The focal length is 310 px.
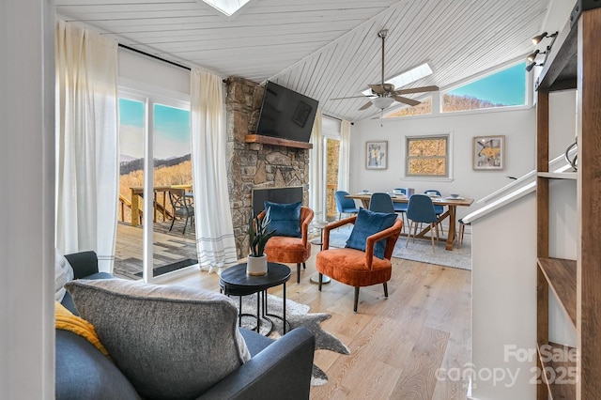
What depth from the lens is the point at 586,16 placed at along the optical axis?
28.1 inches

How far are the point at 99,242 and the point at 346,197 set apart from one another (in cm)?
419

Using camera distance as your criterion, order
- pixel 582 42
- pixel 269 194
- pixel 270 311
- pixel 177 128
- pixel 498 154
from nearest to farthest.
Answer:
pixel 582 42 → pixel 270 311 → pixel 177 128 → pixel 269 194 → pixel 498 154

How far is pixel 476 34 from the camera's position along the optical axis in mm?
4363

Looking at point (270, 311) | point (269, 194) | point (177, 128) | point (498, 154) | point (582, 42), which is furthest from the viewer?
point (498, 154)

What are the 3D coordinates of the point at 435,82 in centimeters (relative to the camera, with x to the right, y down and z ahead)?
(260, -227, 594)

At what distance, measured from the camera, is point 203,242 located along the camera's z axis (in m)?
3.65

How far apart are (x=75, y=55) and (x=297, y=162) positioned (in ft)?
11.1

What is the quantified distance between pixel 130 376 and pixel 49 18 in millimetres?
874

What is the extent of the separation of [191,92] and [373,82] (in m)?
3.14

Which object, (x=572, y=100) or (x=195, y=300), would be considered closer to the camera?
(x=195, y=300)

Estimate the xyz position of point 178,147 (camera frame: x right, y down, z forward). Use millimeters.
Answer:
(-1387, -595, 3520)

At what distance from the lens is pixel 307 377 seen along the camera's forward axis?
114 cm

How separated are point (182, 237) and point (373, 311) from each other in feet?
7.60

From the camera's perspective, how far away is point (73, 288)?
2.97 feet

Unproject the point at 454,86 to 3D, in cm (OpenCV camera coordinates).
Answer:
(307, -225, 614)

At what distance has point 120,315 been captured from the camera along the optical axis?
2.77 feet

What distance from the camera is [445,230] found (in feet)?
20.1

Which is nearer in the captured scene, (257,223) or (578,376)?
(578,376)

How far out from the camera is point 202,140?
3514mm

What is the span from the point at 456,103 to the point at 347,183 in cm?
270

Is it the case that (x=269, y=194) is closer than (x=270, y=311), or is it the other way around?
(x=270, y=311)

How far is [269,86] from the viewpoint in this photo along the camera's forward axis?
4.11 meters
